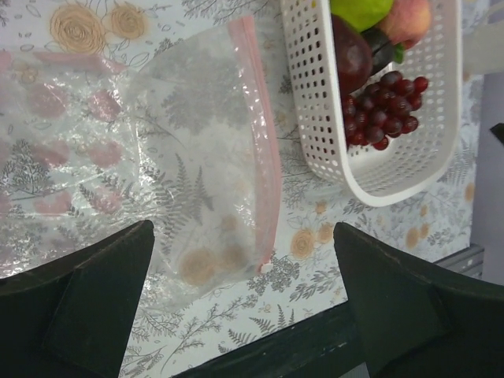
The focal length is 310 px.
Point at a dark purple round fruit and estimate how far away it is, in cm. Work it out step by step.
Location: (375, 134)
Edges: (365, 138), (382, 130)
Size in pixels = √((382 - 365)² + (138 - 130)²) = 19 px
Real size ≈ 2.1 cm
Depth = focal length · real size / size in pixels = 310 · 2.1 / 19 = 34.3 cm
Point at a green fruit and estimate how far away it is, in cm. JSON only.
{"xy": [363, 15], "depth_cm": 33.1}
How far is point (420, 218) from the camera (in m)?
0.548
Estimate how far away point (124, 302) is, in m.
0.116
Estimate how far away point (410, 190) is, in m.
0.364
